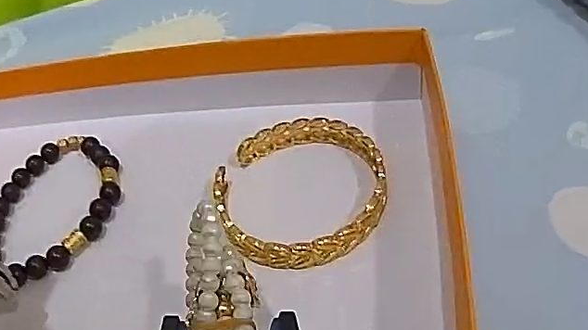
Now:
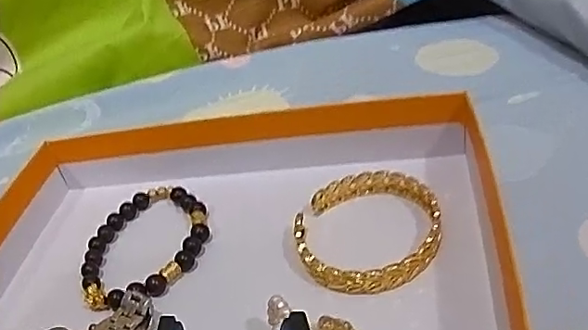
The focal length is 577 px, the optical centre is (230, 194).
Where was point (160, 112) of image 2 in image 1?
[86, 41]
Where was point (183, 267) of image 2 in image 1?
[88, 236]
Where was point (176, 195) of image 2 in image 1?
[88, 146]
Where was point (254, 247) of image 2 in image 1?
[170, 205]
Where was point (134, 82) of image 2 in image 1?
[63, 6]
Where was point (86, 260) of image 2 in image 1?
out of view
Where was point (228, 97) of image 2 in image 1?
[160, 23]
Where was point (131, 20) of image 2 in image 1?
out of view
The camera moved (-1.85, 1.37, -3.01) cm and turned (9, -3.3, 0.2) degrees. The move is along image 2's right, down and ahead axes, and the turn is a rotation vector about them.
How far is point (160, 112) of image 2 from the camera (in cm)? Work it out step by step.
Same point in image 1: (86, 41)
Lens distortion: too large to triangulate
Depth ~ 33.4 cm
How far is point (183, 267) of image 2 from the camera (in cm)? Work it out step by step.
Same point in image 1: (88, 236)
Lens distortion: small
Corrected for the turn = (88, 236) rotated by (-9, 3.3, -0.2) degrees = (120, 328)
Shift in x = 120 - 183 = -63 px
Pixels from centre = 120 - 230 = -110 px
Depth = (focal length * move right - pixels from centre * move ahead) / shift = (577 * (-1.85) - (-110) * (-3.01)) / (-63) = (-1067.45 - 331.1) / (-63) = -1398.55 / (-63) = 22.2 cm
